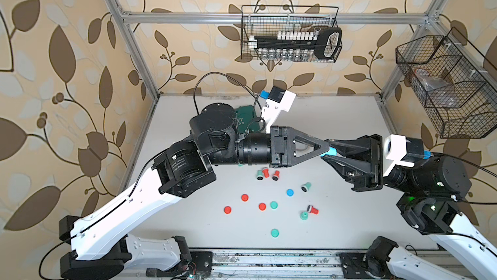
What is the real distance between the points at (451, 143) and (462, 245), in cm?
59.3
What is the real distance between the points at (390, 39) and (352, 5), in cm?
25.0
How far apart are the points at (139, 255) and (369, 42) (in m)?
1.091
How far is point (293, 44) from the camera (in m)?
0.861
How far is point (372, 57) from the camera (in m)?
1.090
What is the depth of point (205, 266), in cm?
74.9
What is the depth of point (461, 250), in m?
0.427
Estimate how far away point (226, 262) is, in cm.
76.5
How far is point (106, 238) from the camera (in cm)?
38.1
